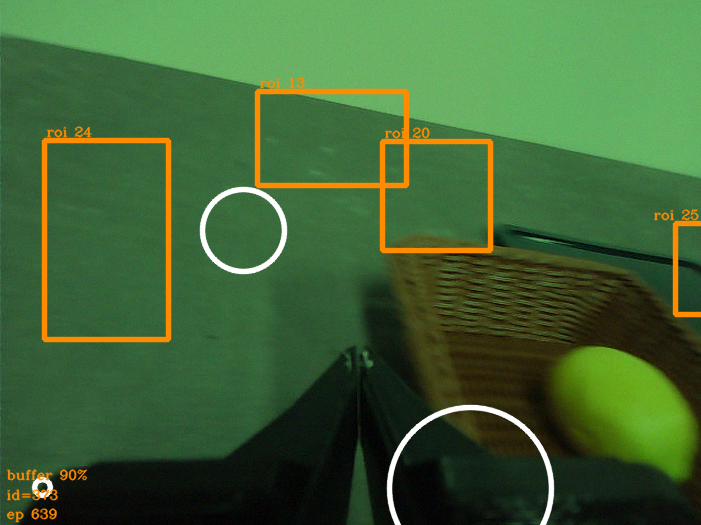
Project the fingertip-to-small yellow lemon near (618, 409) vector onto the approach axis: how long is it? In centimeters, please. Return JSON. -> {"value_cm": 8.4}
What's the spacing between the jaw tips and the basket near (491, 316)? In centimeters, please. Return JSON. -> {"value_cm": 22.6}
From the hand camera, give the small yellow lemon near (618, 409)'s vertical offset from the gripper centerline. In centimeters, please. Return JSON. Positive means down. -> {"down_cm": 7.7}
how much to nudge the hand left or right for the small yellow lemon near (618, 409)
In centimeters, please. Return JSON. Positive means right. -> {"right_cm": 12.4}
